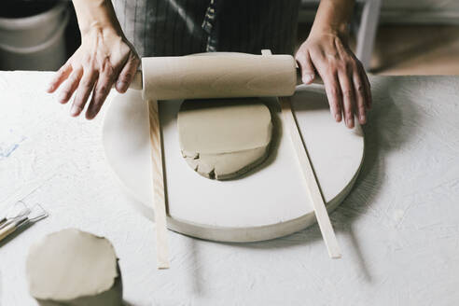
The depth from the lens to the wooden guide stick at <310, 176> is 104 cm.
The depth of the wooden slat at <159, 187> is 101 cm.
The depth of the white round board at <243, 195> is 102 cm.
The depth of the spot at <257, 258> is 101 cm.
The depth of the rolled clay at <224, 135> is 106 cm.
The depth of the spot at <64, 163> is 111 cm.
